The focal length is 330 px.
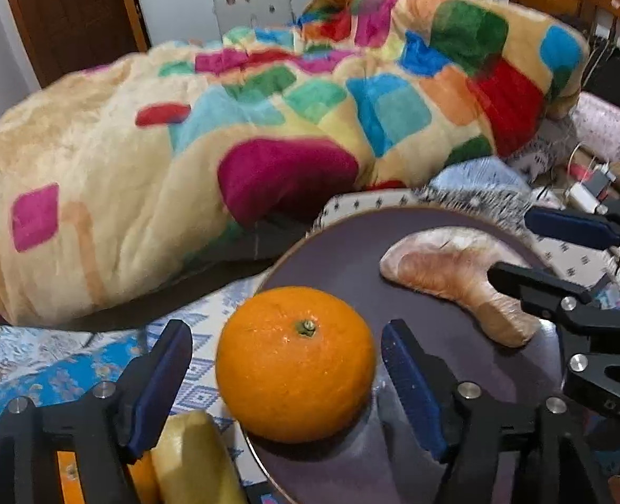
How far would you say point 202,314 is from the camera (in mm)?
196

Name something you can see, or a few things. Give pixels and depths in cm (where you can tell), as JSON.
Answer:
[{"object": "segment", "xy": [450, 275], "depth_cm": 17.4}, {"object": "purple plate", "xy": [392, 486], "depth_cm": 11.7}, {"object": "large orange", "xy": [295, 365], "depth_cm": 10.7}, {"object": "banana", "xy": [208, 497], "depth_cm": 10.3}, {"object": "blue patterned cloth", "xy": [38, 375], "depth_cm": 16.2}, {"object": "smaller orange", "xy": [75, 492]}]

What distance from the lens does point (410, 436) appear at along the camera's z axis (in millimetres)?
134

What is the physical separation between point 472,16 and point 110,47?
2331 millimetres

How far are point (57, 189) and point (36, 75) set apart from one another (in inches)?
93.73

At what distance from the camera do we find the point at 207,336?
182 mm

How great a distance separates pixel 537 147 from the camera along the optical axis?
47.7 centimetres

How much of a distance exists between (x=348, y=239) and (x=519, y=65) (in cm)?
47.4

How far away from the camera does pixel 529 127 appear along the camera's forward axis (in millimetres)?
412

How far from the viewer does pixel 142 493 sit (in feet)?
0.33

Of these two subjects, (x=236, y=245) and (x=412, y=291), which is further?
(x=236, y=245)

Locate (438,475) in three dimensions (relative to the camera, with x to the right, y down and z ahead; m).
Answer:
(0.062, 0.105, 0.117)

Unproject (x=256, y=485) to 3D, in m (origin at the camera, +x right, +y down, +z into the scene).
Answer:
(-0.024, 0.113, 0.126)

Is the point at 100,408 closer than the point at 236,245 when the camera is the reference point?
Yes

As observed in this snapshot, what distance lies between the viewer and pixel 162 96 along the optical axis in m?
0.47

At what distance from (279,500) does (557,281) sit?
160 mm

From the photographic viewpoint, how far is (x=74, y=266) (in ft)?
0.98

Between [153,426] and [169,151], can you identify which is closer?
[153,426]
